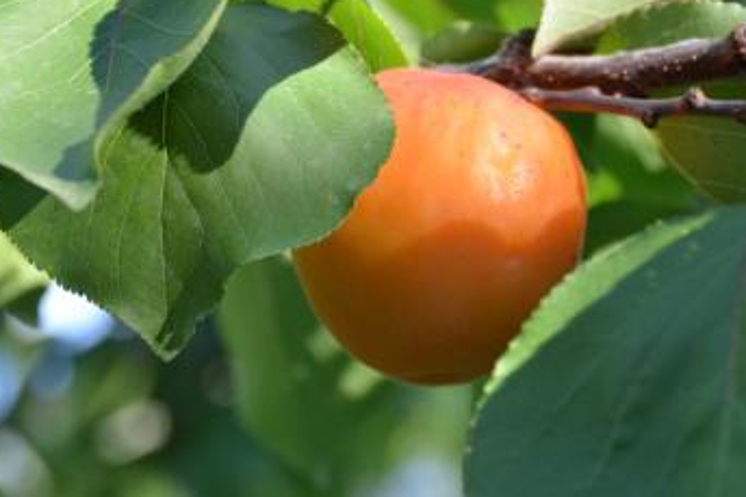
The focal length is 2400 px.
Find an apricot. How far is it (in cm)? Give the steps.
Location: (449, 231)
Edges: (380, 370), (519, 96)
Apparent size = √((519 − 380)² + (370 − 96)²) = 307 px
Physical size ≈ 4.7 cm
Distance = focal length × physical size ÷ apparent size = 2400 × 4.7 ÷ 307 = 36.7 cm
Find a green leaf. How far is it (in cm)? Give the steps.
Location: (213, 174)
Edges: (70, 287), (356, 61)
Apparent size = √((356 − 70)² + (287 − 61)²) = 365 px
Physical size ≈ 5.4 cm
Distance = focal length × physical size ÷ apparent size = 2400 × 5.4 ÷ 365 = 35.5 cm
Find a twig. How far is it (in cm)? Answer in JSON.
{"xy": [645, 105], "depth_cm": 39.1}
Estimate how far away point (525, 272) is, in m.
0.37
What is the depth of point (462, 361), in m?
0.37
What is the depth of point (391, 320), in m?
0.37
